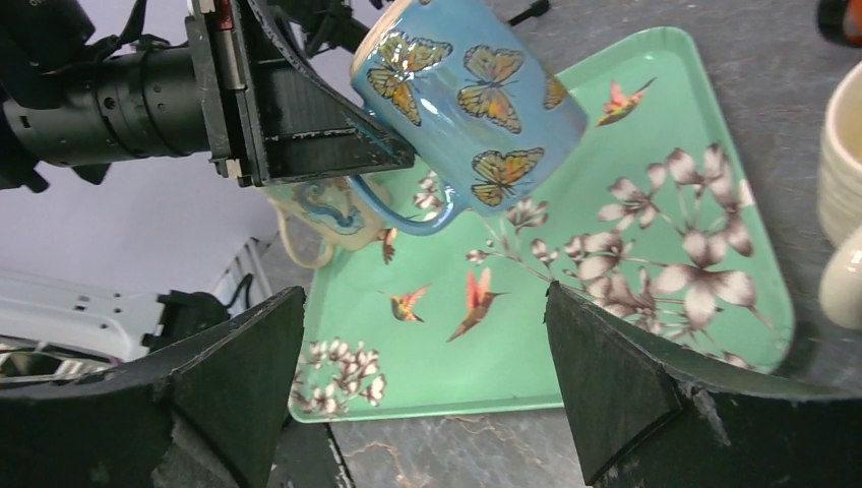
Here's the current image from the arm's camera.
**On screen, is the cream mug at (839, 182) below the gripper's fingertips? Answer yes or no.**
no

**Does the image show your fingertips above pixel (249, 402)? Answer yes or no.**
yes

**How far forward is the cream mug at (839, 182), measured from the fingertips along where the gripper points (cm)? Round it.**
roughly 6cm

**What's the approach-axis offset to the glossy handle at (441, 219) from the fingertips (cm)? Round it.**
roughly 10cm

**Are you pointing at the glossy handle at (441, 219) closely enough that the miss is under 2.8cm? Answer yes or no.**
no

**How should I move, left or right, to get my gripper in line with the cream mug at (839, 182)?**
right

